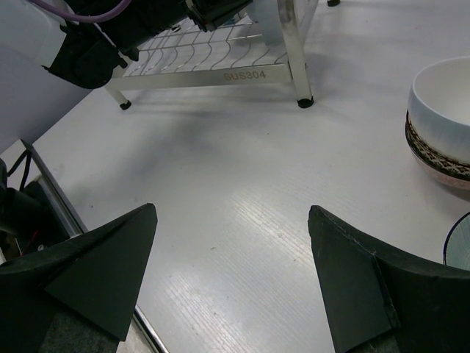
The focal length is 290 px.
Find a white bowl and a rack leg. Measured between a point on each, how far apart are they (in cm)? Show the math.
White bowl: at (439, 95), depth ≈ 25.9 cm
Rack leg: at (125, 103), depth ≈ 59.4 cm
Gap in the image plane ≈ 42.6 cm
Depth gap = 59.4 - 25.9 = 33.5 cm
Straight-line distance = √(gap in the image plane² + depth gap²) = √(42.6² + 33.5²) = 54.2 cm
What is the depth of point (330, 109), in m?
0.406
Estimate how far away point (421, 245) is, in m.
0.275
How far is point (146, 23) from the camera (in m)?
0.360
